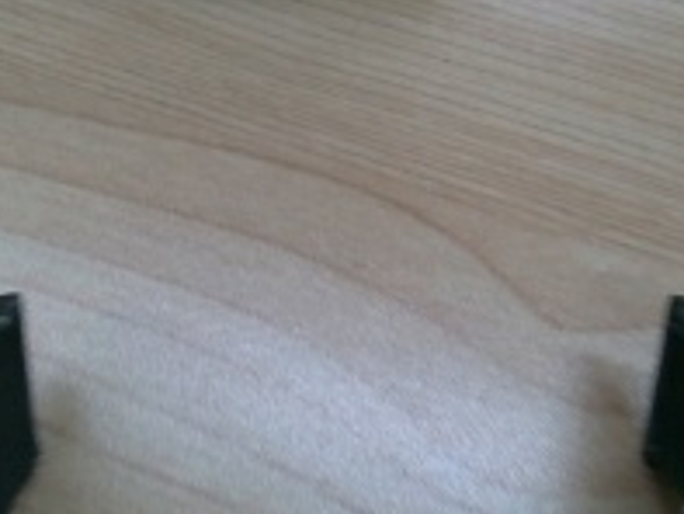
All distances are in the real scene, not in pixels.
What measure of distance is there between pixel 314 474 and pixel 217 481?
1.3 cm

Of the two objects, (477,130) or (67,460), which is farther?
(477,130)

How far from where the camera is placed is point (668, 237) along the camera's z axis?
0.392 ft

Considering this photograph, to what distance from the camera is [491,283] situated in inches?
4.48

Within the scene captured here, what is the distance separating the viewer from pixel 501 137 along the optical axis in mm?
125

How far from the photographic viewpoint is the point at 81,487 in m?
0.096

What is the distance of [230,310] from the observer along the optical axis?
0.357ft

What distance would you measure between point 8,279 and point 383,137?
6.2 centimetres

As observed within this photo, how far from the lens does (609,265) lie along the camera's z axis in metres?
0.117

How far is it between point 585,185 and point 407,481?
0.055 metres

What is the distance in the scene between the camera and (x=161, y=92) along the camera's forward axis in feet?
0.408

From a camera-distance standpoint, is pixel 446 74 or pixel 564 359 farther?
pixel 446 74

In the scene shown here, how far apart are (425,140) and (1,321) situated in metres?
0.072

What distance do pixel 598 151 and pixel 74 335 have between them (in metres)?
0.086

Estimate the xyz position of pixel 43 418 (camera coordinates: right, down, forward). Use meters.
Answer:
(-0.041, 0.022, 0.100)

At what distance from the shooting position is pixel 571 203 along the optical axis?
0.121m

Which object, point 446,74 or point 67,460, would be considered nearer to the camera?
point 67,460

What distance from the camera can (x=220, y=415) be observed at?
0.335ft

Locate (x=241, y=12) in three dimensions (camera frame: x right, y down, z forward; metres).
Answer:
(-0.018, -0.043, 0.133)

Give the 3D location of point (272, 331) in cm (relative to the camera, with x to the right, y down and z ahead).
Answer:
(-1.0, 1.1, 10.8)

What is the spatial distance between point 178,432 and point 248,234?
3.2 cm
